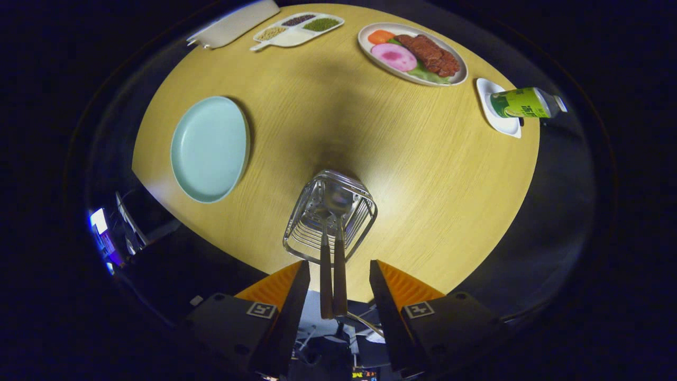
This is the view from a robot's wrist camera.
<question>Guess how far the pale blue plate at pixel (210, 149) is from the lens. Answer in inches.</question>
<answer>9.2</answer>
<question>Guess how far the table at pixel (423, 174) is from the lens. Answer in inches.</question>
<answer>9.7</answer>
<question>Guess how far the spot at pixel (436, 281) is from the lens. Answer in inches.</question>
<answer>12.8</answer>
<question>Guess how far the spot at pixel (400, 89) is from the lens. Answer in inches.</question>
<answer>8.2</answer>
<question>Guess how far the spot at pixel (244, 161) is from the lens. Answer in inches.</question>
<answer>8.9</answer>
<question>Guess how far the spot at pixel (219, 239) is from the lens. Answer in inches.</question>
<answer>11.9</answer>
